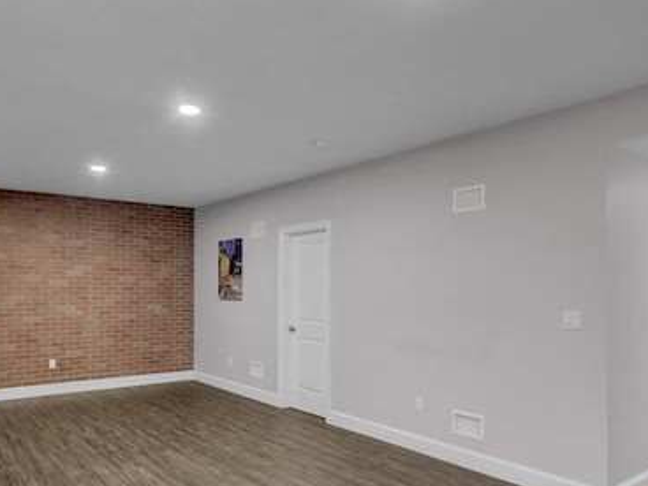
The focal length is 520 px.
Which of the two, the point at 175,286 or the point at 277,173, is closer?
the point at 277,173

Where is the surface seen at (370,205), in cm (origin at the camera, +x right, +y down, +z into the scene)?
(45, -35, 508)

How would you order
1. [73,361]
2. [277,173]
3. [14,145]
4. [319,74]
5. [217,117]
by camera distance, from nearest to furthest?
[319,74], [217,117], [14,145], [277,173], [73,361]

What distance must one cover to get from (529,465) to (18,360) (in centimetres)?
612

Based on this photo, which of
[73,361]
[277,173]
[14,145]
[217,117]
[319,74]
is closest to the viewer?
[319,74]

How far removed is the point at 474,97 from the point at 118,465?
3811mm

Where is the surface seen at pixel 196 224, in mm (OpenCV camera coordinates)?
(-1995, -263, 8093)

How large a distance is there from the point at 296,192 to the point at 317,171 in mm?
567

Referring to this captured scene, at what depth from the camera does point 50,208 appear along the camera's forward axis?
690 centimetres

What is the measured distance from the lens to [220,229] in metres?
7.45

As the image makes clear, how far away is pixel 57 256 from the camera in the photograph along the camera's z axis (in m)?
6.88

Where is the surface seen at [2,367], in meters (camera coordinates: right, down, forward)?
(-4.06, 1.58, 6.37)

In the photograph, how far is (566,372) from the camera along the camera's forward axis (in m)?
3.44

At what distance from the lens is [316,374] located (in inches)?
229

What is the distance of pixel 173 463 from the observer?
403cm

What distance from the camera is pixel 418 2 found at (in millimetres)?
2338

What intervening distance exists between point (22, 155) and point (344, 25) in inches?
148

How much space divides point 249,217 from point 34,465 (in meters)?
3.83

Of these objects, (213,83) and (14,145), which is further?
(14,145)

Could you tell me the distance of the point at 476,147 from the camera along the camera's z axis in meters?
4.16

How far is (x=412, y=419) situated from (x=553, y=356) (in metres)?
1.44

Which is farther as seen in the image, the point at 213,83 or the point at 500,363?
the point at 500,363

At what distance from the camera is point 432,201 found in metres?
4.47
